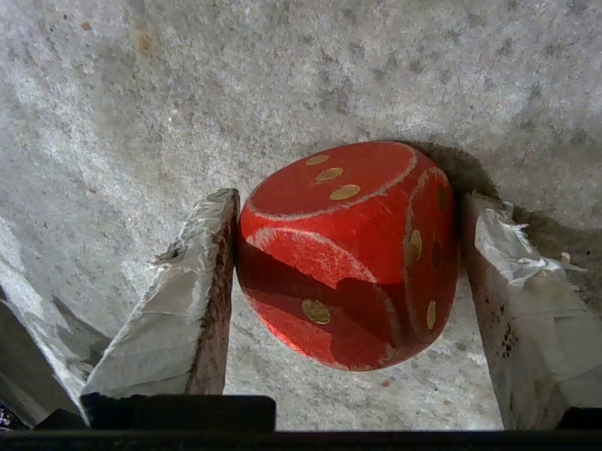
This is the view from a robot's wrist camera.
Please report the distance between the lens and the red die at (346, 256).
3.4 inches or so.
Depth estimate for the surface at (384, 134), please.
Somewhere near 4.7 inches.
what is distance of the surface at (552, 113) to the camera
3.7 inches from the camera.
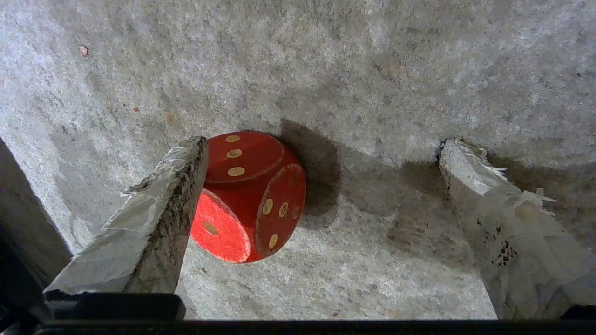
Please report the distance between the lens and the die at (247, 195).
4.8 inches or so.
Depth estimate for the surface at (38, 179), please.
Somewhere near 14.3 inches.
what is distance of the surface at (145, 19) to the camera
6.2 inches from the camera.
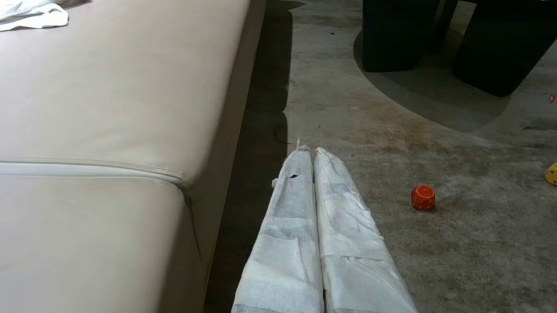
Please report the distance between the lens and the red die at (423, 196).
37.8 inches or so.
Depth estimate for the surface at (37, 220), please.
Somewhere near 15.6 inches.
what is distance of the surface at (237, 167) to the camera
42.7 inches from the camera.
